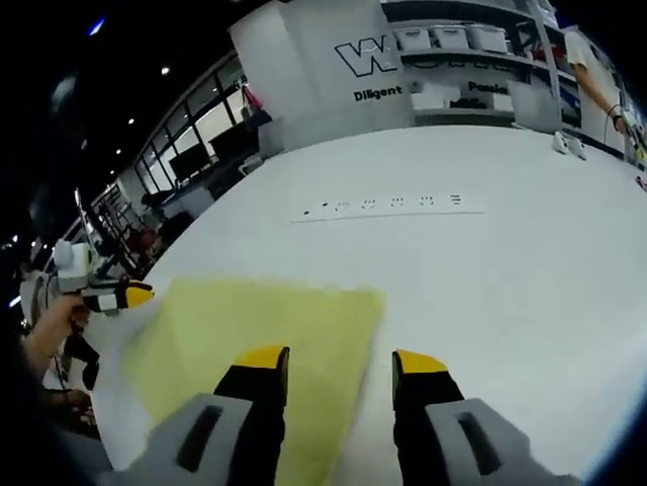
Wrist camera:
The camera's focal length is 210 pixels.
Looking at point (348, 126) and point (433, 108), the one further back is point (433, 108).
Looking at point (362, 416) and point (442, 120), the one further back is point (442, 120).
Looking at point (487, 130) and point (283, 205), the one further back is point (487, 130).
From the lens, point (407, 342) is about 141 mm away.
